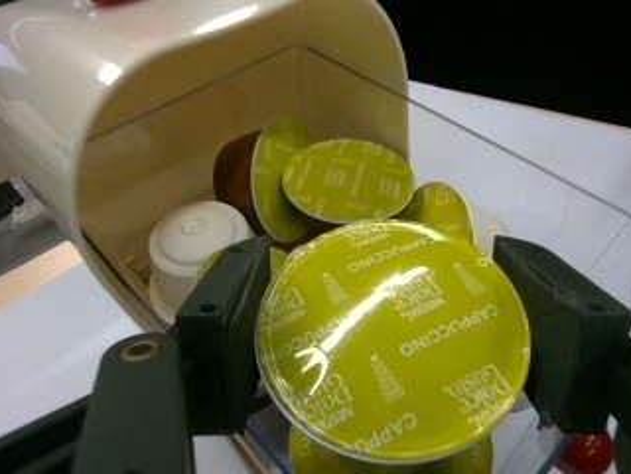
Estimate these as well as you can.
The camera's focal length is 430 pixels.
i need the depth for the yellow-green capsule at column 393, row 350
8 centimeters
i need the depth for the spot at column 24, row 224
175 centimeters
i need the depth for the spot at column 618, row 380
7 centimeters
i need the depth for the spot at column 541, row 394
8 centimeters
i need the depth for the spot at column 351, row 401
7 centimeters
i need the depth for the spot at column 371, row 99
18 centimeters
